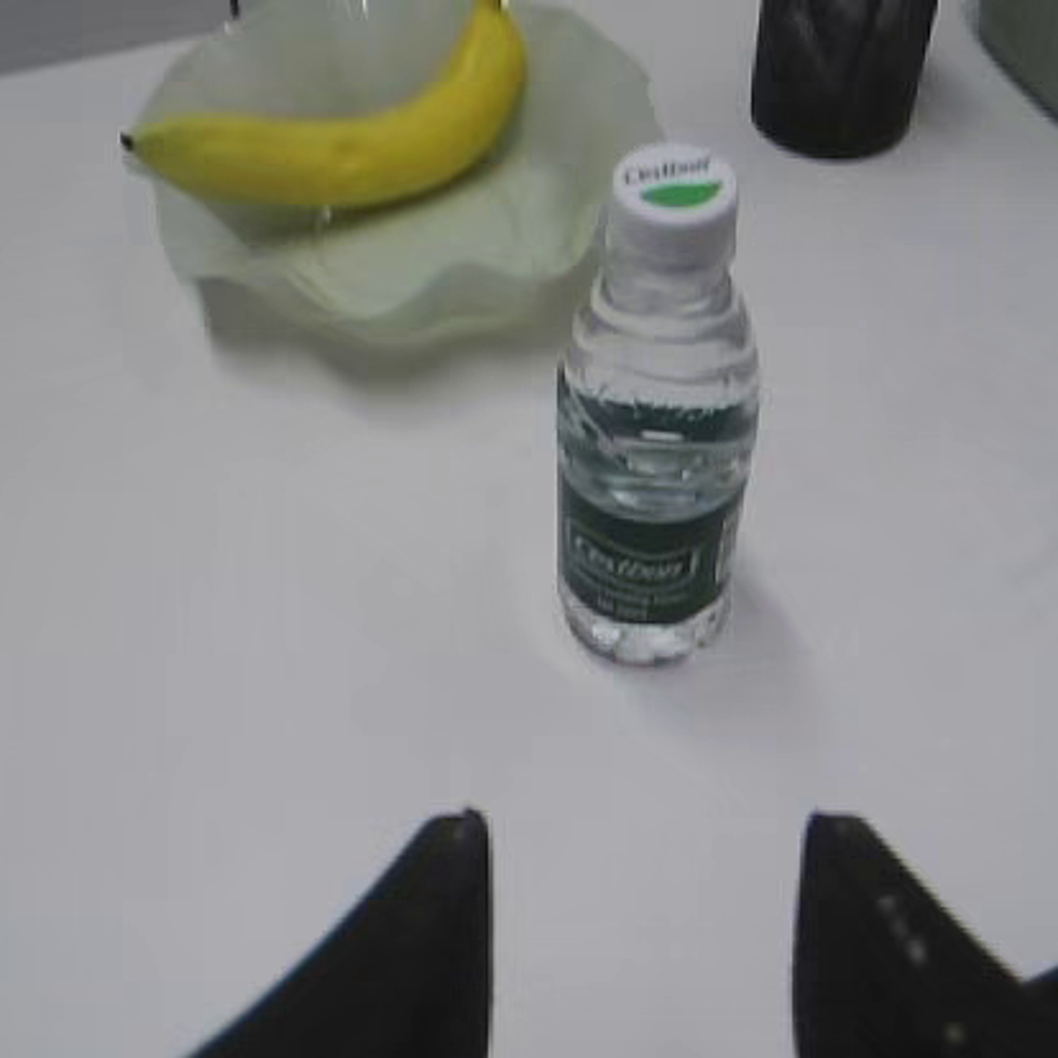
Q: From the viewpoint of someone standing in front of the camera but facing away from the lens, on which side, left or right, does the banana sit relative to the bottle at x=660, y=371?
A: Left
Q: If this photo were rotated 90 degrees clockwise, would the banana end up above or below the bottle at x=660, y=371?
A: Above
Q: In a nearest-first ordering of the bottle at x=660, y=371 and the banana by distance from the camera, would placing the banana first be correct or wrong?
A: Wrong
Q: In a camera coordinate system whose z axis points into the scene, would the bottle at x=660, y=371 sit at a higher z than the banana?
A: No
